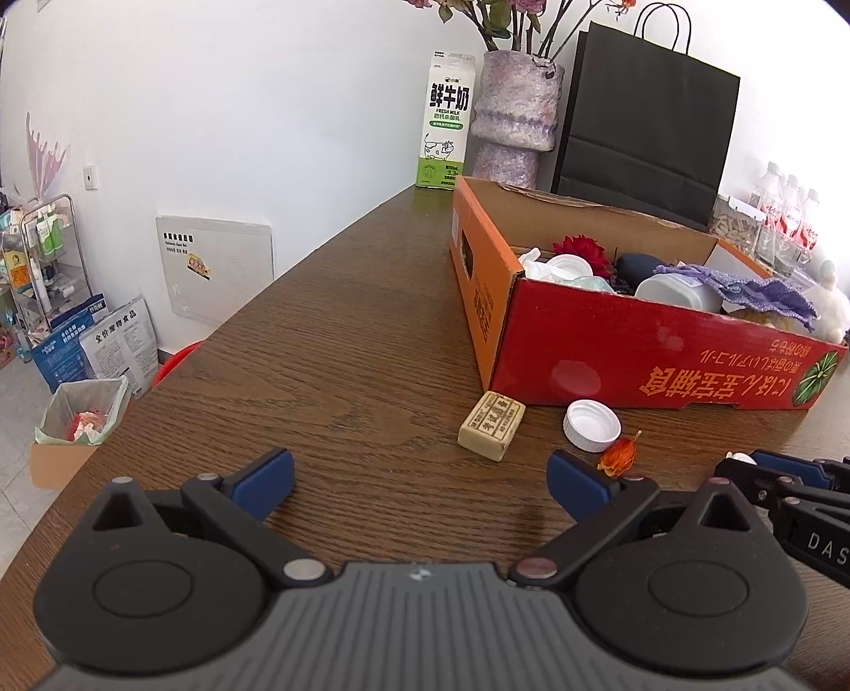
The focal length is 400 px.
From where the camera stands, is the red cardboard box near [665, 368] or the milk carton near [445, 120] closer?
the red cardboard box

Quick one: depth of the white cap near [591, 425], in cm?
18.2 cm

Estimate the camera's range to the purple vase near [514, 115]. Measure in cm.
47.9 cm

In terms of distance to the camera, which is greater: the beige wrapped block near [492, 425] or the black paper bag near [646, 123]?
the black paper bag

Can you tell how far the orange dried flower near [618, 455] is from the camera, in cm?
16.4 cm

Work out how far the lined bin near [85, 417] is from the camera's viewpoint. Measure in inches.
27.0 in

